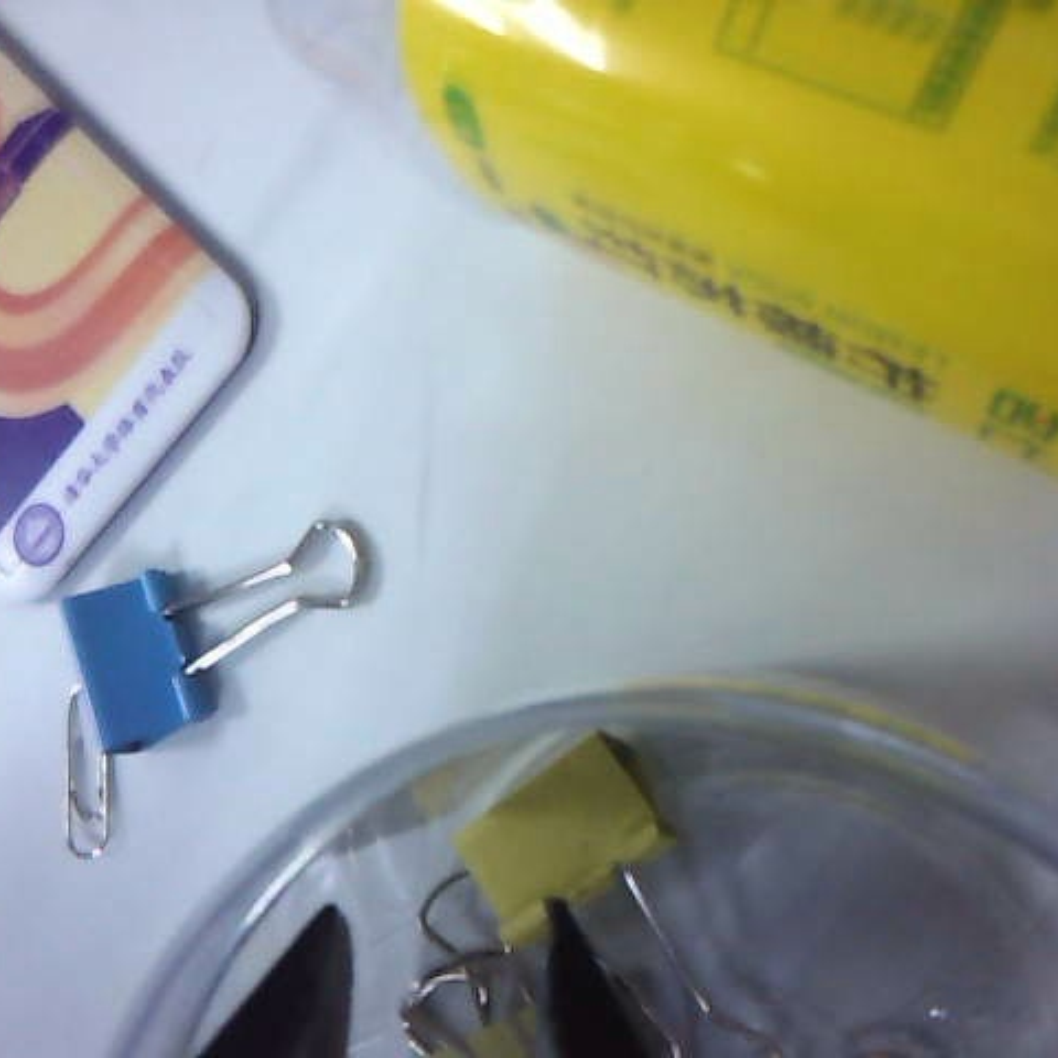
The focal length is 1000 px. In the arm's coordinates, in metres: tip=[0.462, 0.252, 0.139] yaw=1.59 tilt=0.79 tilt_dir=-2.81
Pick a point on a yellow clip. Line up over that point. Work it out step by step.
Yellow clip: pixel (558, 834)
Where the gripper would land: (560, 868)
Error right in the image ~ 0.000 m
Error up in the image ~ 0.004 m
Image right, in the arm's axes = (cos(yaw), sin(yaw)) = (cos(1.59), sin(1.59)) = (-0.019, 1.000)
Image up, in the arm's axes = (-sin(yaw), cos(yaw)) = (-1.000, -0.019)
Move = error right * image right + error up * image up = 0.000 * (-0.019, 1.000) + 0.004 * (-1.000, -0.019) = (-0.004, 0.000) m
New position = tip + move = (0.462, 0.252) + (-0.004, 0.000) = (0.458, 0.252) m
Distance to move = sqrt((-0.004)**2 + 0.000**2) = 0.004 m
Lined up already (within 0.02 m)? 0.004 < 0.02, so yes
